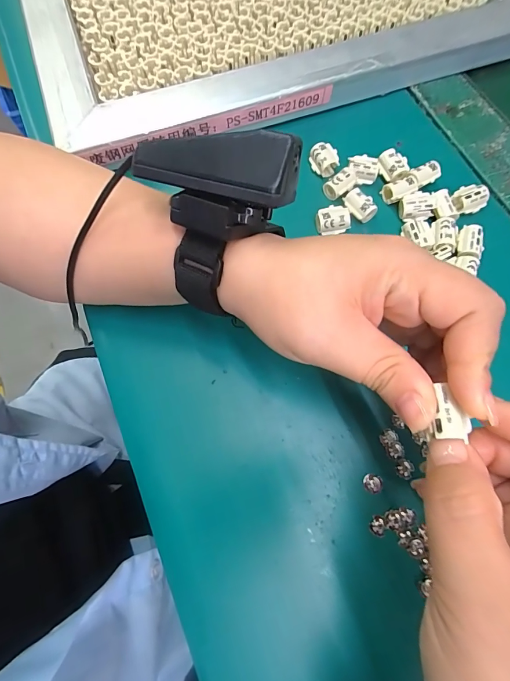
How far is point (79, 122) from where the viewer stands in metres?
0.26

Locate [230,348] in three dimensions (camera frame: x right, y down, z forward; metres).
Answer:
(-0.015, 0.005, 0.235)

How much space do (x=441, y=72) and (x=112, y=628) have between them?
0.46 meters

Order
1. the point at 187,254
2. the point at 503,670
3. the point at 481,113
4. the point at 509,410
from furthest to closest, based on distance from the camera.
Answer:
1. the point at 481,113
2. the point at 187,254
3. the point at 509,410
4. the point at 503,670

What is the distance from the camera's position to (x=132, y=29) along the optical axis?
11.90 inches

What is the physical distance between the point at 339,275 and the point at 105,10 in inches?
13.52

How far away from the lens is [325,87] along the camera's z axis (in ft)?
0.91

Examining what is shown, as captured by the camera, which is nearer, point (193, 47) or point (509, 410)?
point (509, 410)

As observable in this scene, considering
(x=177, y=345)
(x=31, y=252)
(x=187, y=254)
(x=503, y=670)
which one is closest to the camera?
(x=503, y=670)

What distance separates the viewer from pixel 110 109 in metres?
0.27

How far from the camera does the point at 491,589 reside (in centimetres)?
10.5

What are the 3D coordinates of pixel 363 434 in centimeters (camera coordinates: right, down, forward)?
(6.5, 5.7, 21.9)

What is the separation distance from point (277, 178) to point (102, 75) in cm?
23.8

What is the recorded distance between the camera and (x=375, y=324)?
15.2 cm

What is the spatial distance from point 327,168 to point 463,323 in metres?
0.19

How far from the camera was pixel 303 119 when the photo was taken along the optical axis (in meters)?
0.30

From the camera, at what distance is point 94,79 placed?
283 millimetres

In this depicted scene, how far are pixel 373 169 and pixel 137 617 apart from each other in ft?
1.13

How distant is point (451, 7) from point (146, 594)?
0.51m

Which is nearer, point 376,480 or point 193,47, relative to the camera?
point 376,480

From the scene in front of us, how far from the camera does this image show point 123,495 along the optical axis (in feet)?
1.15

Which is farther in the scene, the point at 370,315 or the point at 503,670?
the point at 370,315

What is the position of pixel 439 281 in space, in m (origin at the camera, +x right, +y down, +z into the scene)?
(0.066, -0.021, 0.131)
